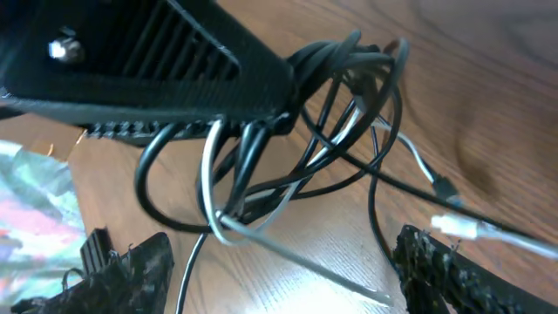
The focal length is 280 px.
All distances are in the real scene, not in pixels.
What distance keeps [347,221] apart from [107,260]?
1.512 ft

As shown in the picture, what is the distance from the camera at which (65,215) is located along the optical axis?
3.036 ft

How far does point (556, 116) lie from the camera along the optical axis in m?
0.252

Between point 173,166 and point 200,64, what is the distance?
1.566 ft

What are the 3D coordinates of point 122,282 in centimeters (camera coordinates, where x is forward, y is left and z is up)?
(6.7, 3.7, -3.0)

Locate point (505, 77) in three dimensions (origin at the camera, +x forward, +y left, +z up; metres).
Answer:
(0.282, -0.231, 0.079)

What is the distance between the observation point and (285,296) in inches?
13.19

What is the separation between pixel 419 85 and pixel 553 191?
6.24 inches

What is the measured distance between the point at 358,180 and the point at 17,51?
1.018 feet

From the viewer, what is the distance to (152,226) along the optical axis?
0.508 m

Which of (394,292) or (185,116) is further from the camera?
(394,292)

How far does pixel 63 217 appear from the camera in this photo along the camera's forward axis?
0.923 m

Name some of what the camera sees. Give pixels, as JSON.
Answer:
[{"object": "shorter silvery-white cord", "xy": [209, 167]}]

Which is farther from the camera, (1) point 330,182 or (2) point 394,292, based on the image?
(1) point 330,182

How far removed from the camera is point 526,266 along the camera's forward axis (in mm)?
232

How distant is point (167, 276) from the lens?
0.307 feet

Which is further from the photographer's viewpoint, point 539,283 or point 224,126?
point 539,283

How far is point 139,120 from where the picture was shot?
86mm
